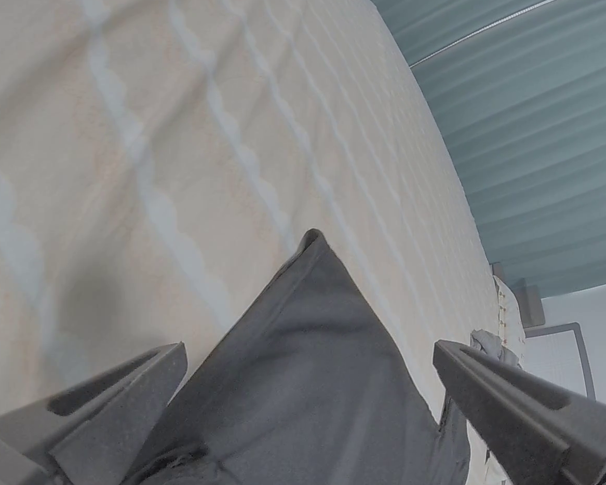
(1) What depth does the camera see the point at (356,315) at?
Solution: 23.4 centimeters
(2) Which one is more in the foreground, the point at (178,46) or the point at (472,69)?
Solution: the point at (178,46)
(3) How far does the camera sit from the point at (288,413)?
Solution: 16.3 centimeters
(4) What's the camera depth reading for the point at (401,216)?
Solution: 38.8 centimeters
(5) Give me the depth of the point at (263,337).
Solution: 16.0 centimeters
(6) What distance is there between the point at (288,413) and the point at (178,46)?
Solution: 26.8 centimeters
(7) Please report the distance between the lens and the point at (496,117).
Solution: 111.7 centimeters
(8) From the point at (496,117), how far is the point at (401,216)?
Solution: 128.1 centimeters
